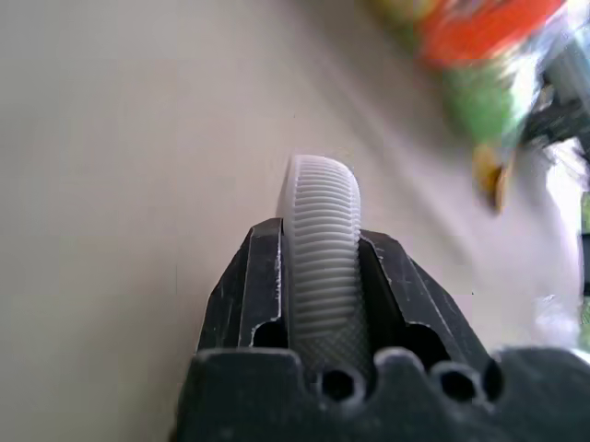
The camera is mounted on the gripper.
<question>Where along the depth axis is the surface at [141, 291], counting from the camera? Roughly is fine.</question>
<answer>0.10 m</answer>
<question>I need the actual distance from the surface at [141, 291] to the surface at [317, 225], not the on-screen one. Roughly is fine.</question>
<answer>0.05 m</answer>
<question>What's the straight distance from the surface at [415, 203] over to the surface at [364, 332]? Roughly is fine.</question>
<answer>0.14 m</answer>
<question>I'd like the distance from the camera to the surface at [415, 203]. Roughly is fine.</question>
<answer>0.20 m</answer>
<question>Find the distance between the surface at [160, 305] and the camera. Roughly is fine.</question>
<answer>0.10 m</answer>
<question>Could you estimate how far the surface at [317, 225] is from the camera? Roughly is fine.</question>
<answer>0.08 m</answer>
